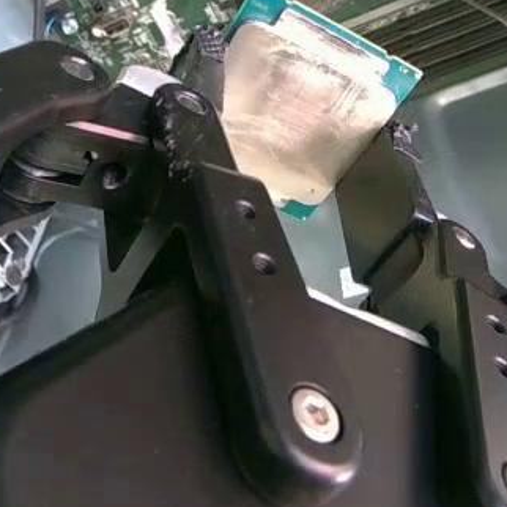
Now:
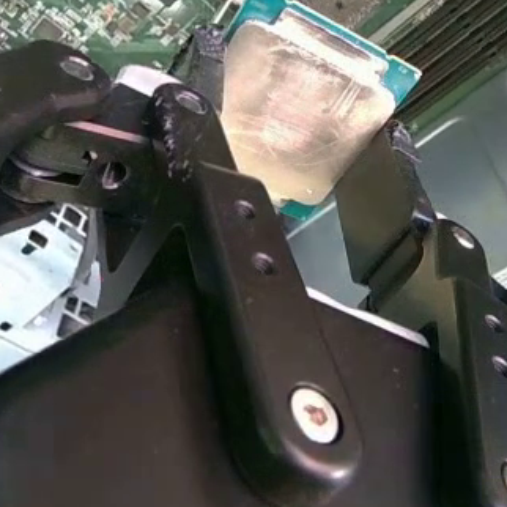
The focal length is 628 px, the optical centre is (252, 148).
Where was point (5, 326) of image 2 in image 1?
out of view
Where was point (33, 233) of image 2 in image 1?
out of view
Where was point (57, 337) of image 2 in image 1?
out of view
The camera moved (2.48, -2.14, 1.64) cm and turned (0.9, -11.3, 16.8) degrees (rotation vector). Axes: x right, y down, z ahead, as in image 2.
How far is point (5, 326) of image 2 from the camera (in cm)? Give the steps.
In image 1: out of view, so can't triangulate
Depth ≈ 28.5 cm
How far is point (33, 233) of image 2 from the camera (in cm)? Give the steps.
In image 1: out of view, so can't triangulate
Depth ≈ 25.5 cm
